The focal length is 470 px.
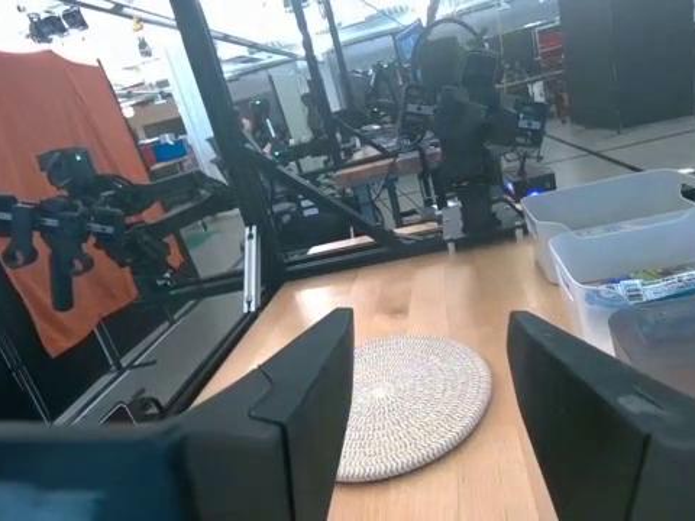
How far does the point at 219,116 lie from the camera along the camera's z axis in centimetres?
73.6

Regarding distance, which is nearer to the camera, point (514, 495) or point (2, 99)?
point (514, 495)

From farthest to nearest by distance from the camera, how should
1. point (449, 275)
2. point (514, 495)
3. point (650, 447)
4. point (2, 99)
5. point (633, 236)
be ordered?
point (2, 99) > point (449, 275) > point (633, 236) > point (514, 495) > point (650, 447)

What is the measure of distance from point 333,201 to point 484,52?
0.314 meters

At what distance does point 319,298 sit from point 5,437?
0.673 metres

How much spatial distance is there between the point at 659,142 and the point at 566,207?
418.7cm

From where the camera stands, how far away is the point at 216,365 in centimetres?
59.1

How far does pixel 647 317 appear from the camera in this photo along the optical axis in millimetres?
297

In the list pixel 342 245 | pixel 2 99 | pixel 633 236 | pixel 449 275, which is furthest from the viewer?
pixel 2 99

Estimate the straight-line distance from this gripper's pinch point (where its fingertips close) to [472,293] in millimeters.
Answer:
491

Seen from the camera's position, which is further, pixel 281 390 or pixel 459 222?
pixel 459 222

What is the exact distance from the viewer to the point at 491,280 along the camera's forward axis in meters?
0.601

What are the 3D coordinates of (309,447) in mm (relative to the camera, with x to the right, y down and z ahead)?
(-6, 29, 73)

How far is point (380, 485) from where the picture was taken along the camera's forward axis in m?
0.325

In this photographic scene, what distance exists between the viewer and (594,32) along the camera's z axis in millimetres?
4158

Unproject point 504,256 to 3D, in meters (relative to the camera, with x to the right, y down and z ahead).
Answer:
(0.227, -0.005, 0.664)

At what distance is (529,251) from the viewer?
0.656m

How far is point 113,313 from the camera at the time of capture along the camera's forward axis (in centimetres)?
258.7

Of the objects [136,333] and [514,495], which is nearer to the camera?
[514,495]

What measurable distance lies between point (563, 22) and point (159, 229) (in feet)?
16.084

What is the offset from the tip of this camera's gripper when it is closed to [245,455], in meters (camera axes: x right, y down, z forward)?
(-0.030, 0.002, -0.057)

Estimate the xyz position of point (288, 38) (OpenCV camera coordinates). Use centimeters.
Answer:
(-39.3, -151.1, 323.4)

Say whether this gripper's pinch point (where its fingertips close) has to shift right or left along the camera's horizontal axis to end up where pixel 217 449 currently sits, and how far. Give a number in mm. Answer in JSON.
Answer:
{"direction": "left", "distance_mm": 32}

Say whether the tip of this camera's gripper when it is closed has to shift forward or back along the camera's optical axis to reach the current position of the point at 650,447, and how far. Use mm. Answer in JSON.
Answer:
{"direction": "back", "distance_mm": 55}

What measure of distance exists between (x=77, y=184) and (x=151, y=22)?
3.852 meters

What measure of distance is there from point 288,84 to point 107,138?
4.347ft

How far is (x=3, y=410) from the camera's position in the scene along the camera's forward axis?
1.958 meters
